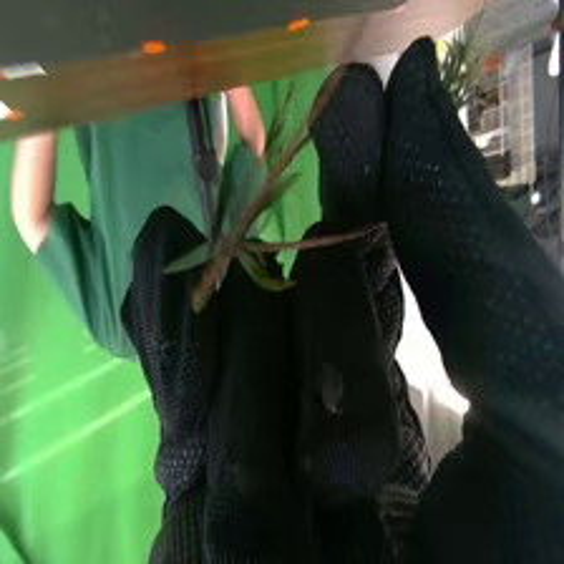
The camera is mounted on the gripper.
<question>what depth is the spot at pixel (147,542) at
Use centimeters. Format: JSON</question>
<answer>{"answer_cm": 136.2}</answer>
